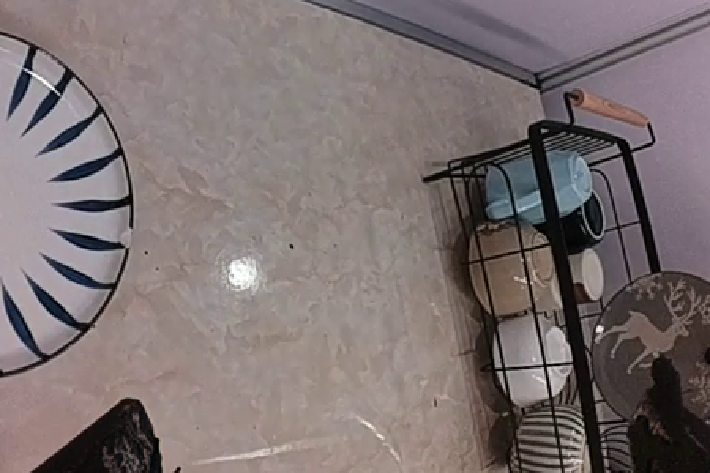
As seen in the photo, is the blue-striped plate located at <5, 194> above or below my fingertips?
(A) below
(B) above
B
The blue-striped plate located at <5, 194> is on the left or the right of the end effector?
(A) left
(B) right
A
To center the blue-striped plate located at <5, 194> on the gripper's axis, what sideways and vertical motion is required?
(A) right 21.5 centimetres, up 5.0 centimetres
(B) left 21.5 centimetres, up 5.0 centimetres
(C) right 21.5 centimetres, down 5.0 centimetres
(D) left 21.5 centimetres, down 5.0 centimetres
D
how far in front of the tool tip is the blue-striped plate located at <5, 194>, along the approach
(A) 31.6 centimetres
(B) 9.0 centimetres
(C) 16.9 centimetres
C
